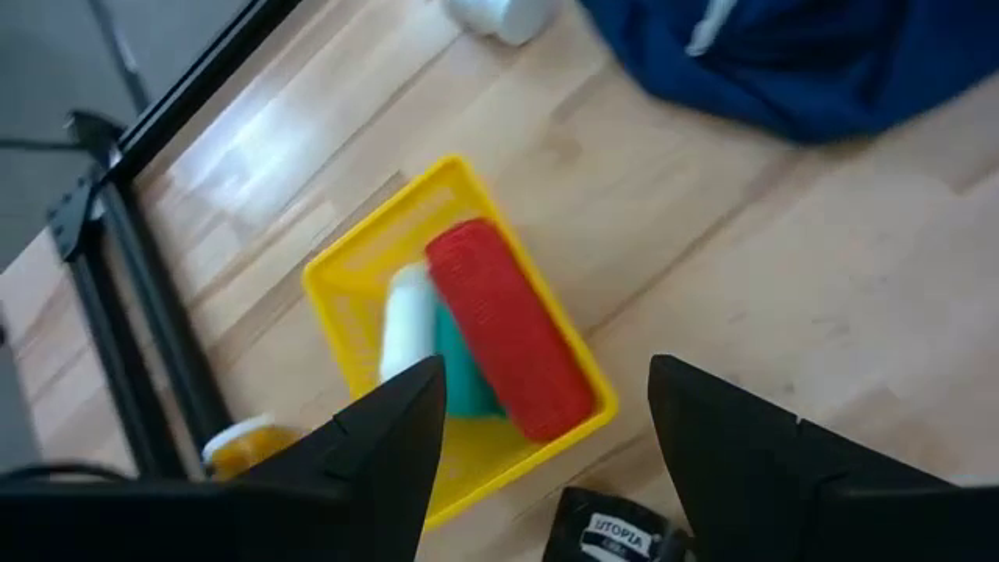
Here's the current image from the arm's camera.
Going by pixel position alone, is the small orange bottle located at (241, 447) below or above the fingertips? In the picture, the small orange bottle located at (241, 447) is below the fingertips.
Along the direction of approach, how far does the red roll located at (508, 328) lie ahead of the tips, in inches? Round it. Approx. 4 in.
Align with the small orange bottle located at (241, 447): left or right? I'm going with left.
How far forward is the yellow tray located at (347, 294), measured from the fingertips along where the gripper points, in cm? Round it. About 18 cm, forward only.
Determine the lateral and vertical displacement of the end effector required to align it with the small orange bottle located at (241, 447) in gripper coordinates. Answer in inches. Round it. Go 7 in to the left and 5 in down.
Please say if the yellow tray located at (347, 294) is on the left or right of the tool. My answer: left.
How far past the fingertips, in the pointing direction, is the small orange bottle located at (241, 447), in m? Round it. Estimated 0.15 m.
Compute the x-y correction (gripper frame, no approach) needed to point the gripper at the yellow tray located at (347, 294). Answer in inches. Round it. Aligning the claw with the yellow tray located at (347, 294) in the gripper's own frame takes 4 in to the left and 2 in down.
